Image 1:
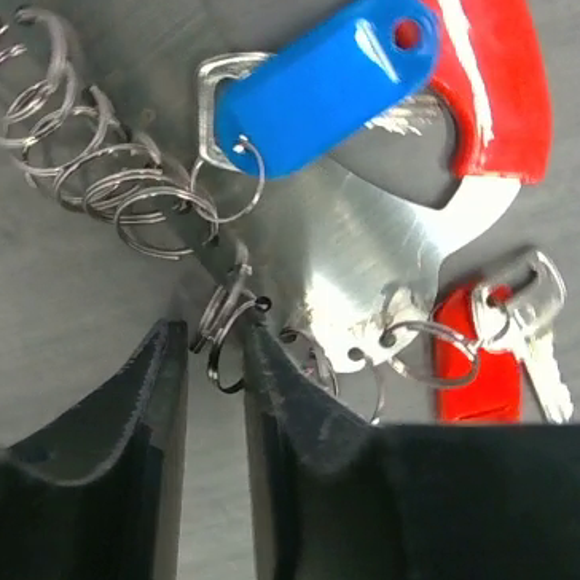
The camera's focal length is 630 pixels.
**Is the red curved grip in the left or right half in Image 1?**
Right

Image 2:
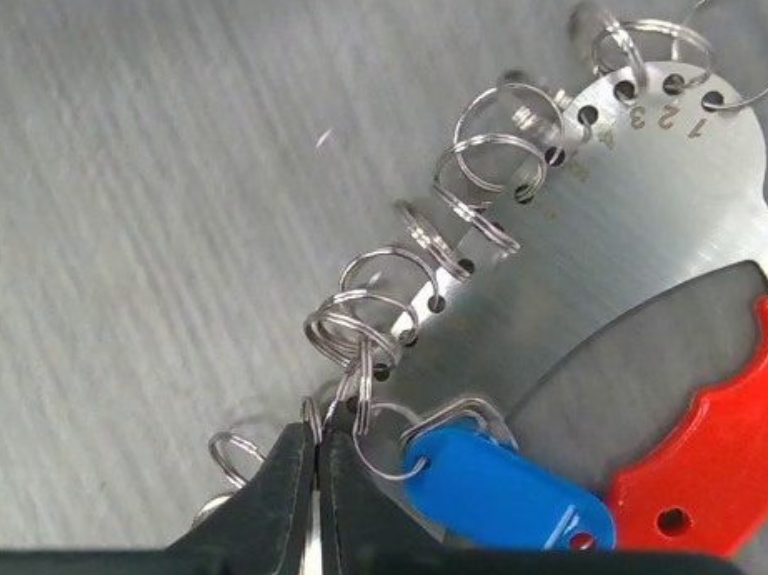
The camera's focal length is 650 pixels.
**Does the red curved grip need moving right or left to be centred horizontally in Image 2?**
Left

